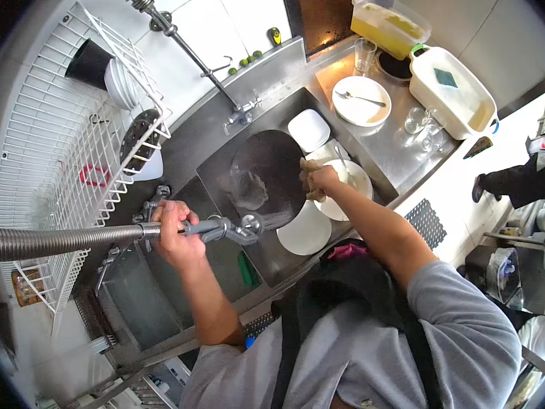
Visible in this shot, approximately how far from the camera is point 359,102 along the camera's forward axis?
69.4 centimetres

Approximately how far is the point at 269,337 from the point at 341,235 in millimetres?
607

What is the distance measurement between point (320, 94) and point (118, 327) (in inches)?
63.88

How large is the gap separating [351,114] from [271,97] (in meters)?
0.321

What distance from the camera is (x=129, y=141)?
0.297m

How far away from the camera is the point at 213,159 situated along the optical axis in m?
0.815

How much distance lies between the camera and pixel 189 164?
0.791 meters

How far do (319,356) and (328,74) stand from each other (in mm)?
902

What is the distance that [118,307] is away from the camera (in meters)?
0.880

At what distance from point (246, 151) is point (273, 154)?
16.9 centimetres

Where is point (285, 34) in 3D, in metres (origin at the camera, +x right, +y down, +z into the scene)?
(0.034, -0.586, 0.545)

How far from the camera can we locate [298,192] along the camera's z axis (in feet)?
2.566

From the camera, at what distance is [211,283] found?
0.349m

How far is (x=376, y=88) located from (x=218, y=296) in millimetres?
873

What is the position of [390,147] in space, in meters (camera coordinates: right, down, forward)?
(0.428, -0.212, 0.658)

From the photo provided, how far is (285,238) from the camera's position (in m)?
0.856

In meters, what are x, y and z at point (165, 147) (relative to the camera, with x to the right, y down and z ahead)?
(-0.423, -0.224, 0.729)

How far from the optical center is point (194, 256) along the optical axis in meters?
0.312
